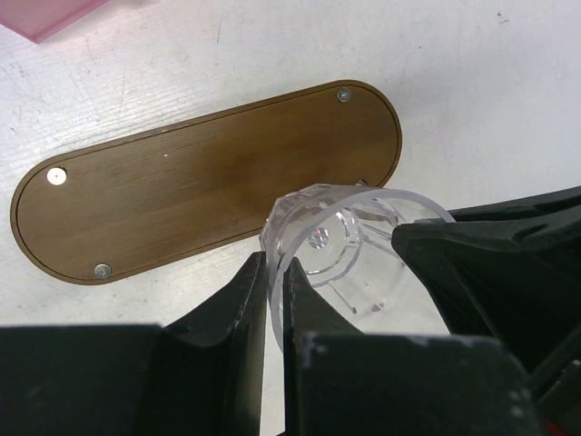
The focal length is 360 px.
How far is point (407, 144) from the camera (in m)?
0.337
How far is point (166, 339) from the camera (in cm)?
3.5
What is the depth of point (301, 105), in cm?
27.9
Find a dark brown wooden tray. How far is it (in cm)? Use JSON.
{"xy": [152, 199], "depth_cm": 26.8}
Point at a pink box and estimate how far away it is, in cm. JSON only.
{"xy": [34, 18], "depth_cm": 22.6}
